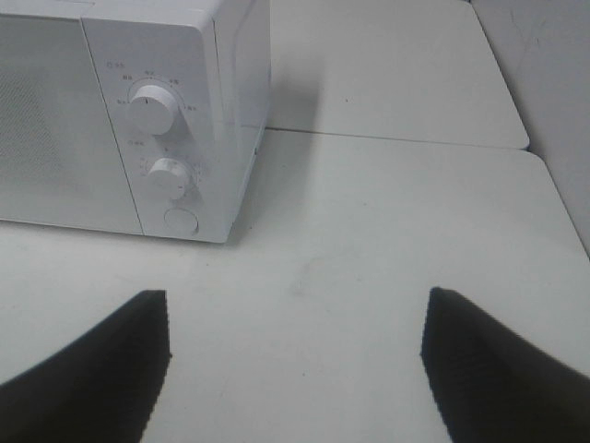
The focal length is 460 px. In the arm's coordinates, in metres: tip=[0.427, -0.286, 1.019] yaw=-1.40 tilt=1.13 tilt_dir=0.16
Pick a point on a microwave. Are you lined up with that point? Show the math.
Microwave: at (134, 101)
Where the gripper would land if lowered vertically: below the picture
Error right in the picture ≈ -0.119 m
Error up in the picture ≈ 0.250 m
Picture right, in the arm's axes = (cos(yaw), sin(yaw)) = (cos(-1.40), sin(-1.40)) = (0.170, -0.985)
Picture up, in the arm's axes = (-sin(yaw), cos(yaw)) = (0.985, 0.170)
Move = error right × picture right + error up × picture up = -0.119 × (0.170, -0.985) + 0.250 × (0.985, 0.170) = (0.226, 0.160) m
Target = tip + move = (0.427, -0.286) + (0.226, 0.160) = (0.653, -0.126) m
Distance to move = √(0.226² + 0.160²) = 0.277 m
Lined up (within 0.02 m)? 0.277 ≥ 0.02, so no
